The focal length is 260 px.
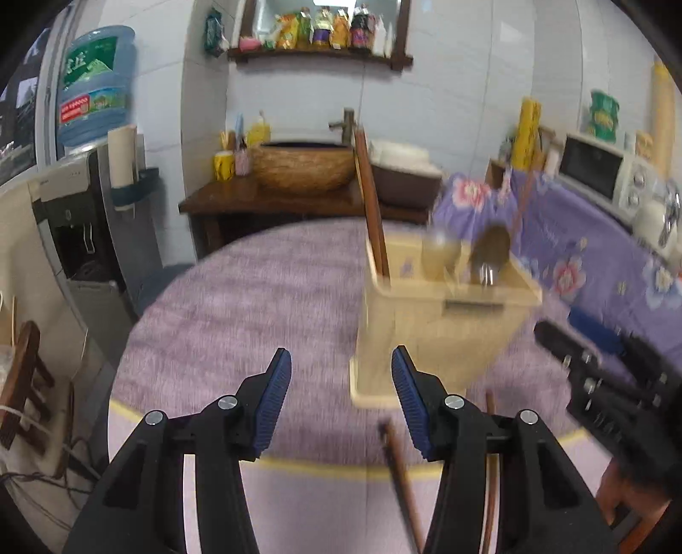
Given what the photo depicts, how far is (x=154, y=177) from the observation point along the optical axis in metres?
0.607

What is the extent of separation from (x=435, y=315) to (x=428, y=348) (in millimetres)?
39

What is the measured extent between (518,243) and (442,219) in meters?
0.392

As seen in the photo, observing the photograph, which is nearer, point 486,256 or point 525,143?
point 486,256

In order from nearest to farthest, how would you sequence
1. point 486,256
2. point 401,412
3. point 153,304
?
1. point 486,256
2. point 401,412
3. point 153,304

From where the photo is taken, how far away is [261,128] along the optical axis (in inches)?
35.71

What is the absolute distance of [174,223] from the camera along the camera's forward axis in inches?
31.01

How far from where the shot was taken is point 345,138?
95.6cm

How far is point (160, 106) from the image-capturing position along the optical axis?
53.1 cm

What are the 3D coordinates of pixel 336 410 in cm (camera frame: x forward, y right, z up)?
(24.6, -0.5, -12.6)

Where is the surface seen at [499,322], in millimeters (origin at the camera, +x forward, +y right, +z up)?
(179, 125, -29)

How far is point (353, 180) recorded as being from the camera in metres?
0.945

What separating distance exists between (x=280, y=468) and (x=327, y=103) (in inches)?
47.01

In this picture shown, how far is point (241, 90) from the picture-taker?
0.843m

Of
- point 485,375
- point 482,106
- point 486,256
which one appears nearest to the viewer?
point 486,256

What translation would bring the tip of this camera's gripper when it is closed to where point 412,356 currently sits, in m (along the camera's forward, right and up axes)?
(0.072, 0.058, -0.022)

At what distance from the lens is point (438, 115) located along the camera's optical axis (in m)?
0.955

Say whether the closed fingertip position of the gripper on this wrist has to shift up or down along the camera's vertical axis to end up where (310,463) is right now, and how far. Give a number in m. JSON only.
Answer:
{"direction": "down", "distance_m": 0.126}

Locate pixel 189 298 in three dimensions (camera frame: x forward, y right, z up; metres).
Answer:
(0.349, -0.232, -0.018)

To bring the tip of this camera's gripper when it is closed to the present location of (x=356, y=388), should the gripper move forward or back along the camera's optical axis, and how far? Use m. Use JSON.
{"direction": "forward", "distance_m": 0.112}

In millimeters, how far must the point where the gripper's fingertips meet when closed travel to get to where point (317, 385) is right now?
157

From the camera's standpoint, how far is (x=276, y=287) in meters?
0.395

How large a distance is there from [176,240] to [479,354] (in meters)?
0.995

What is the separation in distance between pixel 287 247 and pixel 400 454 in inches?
15.78

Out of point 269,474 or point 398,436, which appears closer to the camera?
point 269,474

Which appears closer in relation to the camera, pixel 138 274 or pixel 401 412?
pixel 401 412

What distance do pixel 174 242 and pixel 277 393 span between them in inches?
38.26
